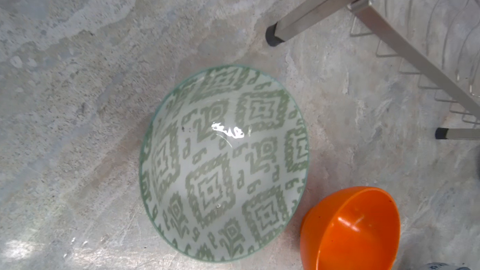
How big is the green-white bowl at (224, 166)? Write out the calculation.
True size ≈ 11.7 cm
Opposite edges: (209, 261), (238, 65)
Size in the image = √((238 − 209)² + (261 − 65)²) = 198 px
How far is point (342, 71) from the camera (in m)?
0.247
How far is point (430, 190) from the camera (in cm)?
35.5
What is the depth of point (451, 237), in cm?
40.8
